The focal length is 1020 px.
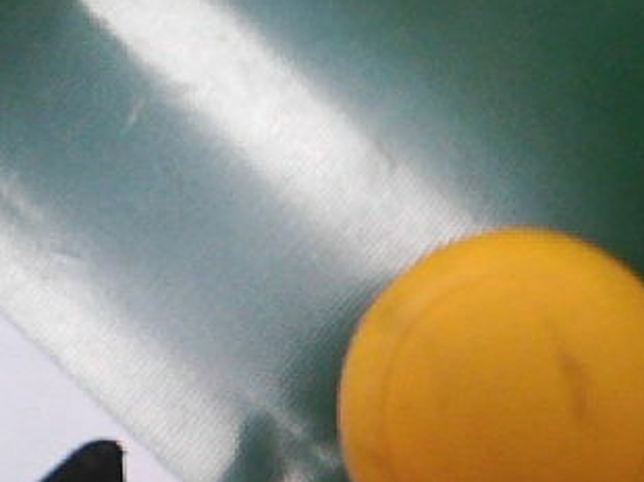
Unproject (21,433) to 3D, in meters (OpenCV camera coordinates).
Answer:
(-0.076, 0.049, 0.270)

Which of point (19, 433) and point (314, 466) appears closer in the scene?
point (314, 466)

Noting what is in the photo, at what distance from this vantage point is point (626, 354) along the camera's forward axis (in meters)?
0.111

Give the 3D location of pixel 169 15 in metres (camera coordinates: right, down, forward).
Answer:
(-0.028, -0.042, 0.194)

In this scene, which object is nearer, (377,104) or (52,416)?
(377,104)

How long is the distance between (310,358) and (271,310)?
0.037 ft

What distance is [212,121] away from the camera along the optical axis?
191 mm

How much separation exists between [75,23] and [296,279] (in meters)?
0.064

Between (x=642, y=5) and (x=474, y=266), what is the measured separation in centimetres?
8.8

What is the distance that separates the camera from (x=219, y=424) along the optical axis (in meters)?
0.186

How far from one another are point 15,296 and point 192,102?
0.157 feet

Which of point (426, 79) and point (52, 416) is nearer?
point (426, 79)

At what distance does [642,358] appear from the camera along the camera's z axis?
112 mm

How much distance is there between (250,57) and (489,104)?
0.045 meters

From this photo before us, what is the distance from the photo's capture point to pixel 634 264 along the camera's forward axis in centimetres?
17.7

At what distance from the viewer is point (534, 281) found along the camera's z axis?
114 millimetres

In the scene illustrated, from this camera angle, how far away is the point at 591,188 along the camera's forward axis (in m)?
0.179

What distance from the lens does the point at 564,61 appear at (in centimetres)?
18.2

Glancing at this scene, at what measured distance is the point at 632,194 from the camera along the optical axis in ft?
0.583

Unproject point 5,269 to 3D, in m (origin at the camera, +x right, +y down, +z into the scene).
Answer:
(-0.058, 0.005, 0.195)
